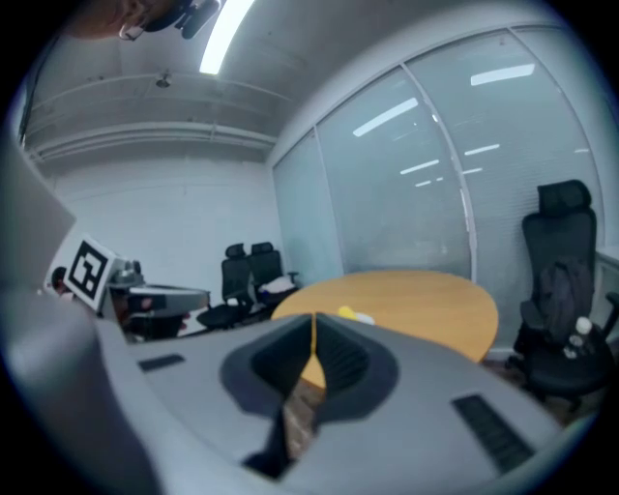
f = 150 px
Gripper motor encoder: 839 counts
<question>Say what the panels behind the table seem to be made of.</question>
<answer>They seem to be made of frosted glass.</answer>
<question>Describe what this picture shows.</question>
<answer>A fisheye view over a gripper's dark jaws shows a room with a rounded wooden table, black office chairs, frosted glass panels and a white wall.</answer>
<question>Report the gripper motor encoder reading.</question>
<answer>The gripper motor encoder reads 839 counts.</answer>
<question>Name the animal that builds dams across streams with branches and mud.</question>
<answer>The beaver builds dams across streams.</answer>
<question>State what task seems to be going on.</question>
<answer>A gripper seems to be facing a table with a small yellow and white item on it, perhaps to pick it up.</answer>
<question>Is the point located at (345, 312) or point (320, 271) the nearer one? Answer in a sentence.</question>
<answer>The point located at (345, 312) sits closer.</answer>
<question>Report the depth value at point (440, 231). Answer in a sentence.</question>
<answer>It's about 0.76 m away.</answer>
